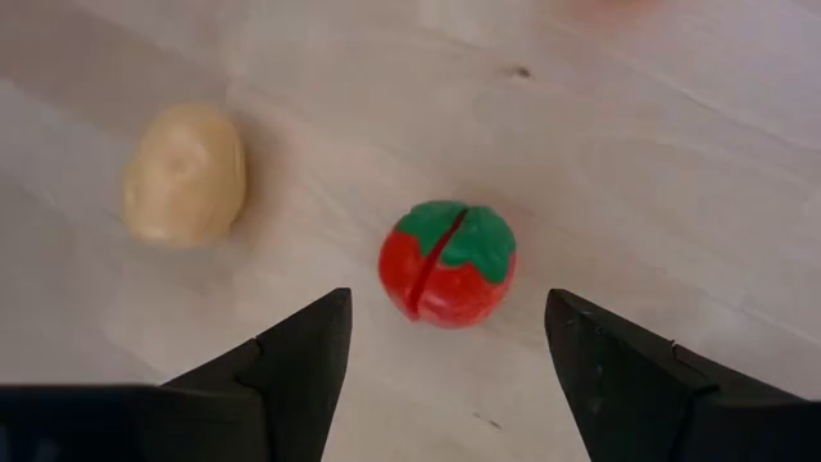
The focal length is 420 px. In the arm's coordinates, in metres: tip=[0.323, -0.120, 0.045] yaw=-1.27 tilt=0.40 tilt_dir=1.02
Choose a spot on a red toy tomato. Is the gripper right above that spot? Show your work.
Red toy tomato: at (448, 262)
Spot straight below the gripper: (462, 295)
Error right in the picture ≈ -0.003 m
Error up in the picture ≈ 0.010 m
Picture right, in the arm's axes = (cos(yaw), sin(yaw)) = (cos(-1.27), sin(-1.27)) = (0.296, -0.955)
Picture up, in the arm's axes = (-sin(yaw), cos(yaw)) = (0.955, 0.296)
Move = error right × picture right + error up × picture up = -0.003 × (0.296, -0.955) + 0.010 × (0.955, 0.296) = (0.009, 0.006) m
Goal = tip + move = (0.323, -0.120) + (0.009, 0.006) = (0.332, -0.114) m
Distance to move = √(0.009² + 0.006²) = 0.011 m
Lined up (within 0.02 m)? 0.011 < 0.02, so yes
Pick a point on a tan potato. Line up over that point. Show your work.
Tan potato: at (186, 173)
Spot straight below the gripper: (462, 295)
Error right in the picture ≈ -0.102 m
Error up in the picture ≈ 0.040 m
Picture right, in the arm's axes = (cos(yaw), sin(yaw)) = (cos(-1.27), sin(-1.27)) = (0.296, -0.955)
Picture up, in the arm's axes = (-sin(yaw), cos(yaw)) = (0.955, 0.296)
Move = error right × picture right + error up × picture up = -0.102 × (0.296, -0.955) + 0.040 × (0.955, 0.296) = (0.008, 0.109) m
Goal = tip + move = (0.323, -0.120) + (0.008, 0.109) = (0.331, -0.011) m
Distance to move = √(0.008² + 0.109²) = 0.109 m
Lined up already (within 0.02 m)? 0.109 ≥ 0.02, so no
